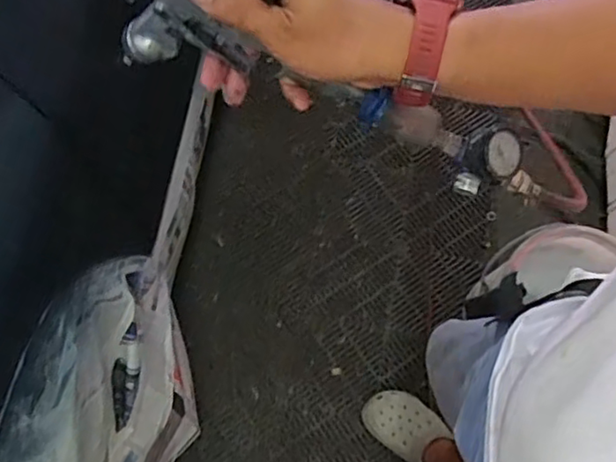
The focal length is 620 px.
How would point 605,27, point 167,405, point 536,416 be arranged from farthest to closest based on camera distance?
point 167,405, point 536,416, point 605,27

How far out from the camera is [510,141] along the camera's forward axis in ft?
1.596

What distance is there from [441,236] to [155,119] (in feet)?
2.697

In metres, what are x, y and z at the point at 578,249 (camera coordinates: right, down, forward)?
(0.546, 0.038, 1.258)

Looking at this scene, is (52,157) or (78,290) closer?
(52,157)

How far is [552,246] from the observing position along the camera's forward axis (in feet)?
4.152

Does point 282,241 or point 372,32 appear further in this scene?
point 282,241

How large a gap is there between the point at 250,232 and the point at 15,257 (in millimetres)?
868

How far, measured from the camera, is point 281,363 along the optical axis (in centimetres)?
143.5

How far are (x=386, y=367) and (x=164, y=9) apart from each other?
1167mm

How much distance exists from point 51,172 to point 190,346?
82.9 cm

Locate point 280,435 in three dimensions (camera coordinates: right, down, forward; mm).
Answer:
(-61, 454, 1382)

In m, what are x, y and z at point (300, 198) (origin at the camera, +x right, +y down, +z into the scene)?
(-0.017, -0.078, 1.511)

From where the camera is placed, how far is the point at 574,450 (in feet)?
1.175

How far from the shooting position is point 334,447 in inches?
54.33

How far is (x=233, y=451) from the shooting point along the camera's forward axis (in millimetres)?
1350

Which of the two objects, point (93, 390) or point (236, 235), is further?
point (236, 235)

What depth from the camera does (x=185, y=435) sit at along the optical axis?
120.0 centimetres

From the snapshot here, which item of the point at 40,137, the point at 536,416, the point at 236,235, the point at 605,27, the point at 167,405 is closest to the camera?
the point at 605,27

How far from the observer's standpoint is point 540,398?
1.325 ft

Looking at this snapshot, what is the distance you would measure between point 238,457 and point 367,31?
1163mm

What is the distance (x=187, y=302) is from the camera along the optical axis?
1416 mm

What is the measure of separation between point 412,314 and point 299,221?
13.82 inches
